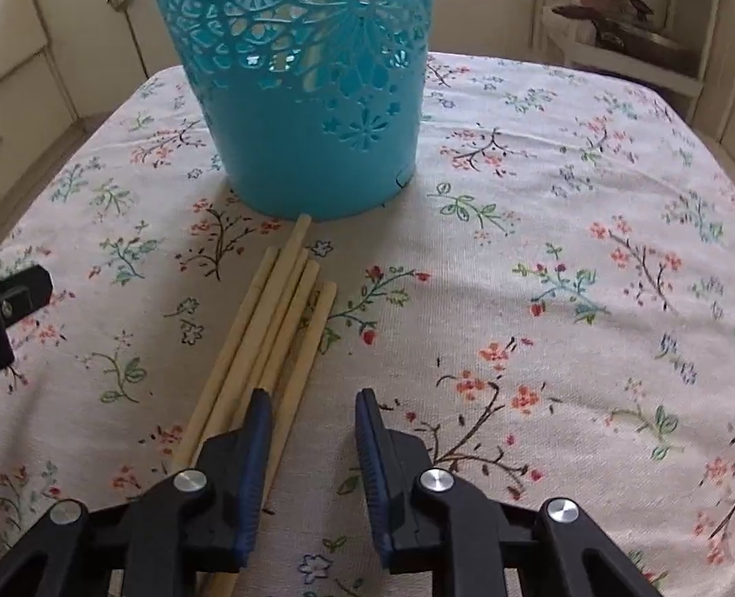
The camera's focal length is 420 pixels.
Operator: Work out whether the spot at pixel (369,86) or the spot at pixel (233,4) is the more distant one.
Robot: spot at pixel (369,86)
Operator: How far do you reckon the spot at pixel (522,482) is from the spot at pixel (131,124) (mm)? Digits only.
Robot: 330
Operator: Is the spot at pixel (131,124) at less than 440 millimetres from the camera?
Robot: Yes
Operator: What's the depth of the spot at pixel (19,501) in this frame (mm)? Digits only.
Robot: 98
Operator: how far away is the spot at pixel (522,482) from the camera in this shot
Answer in mm. Digits only.
Robot: 111
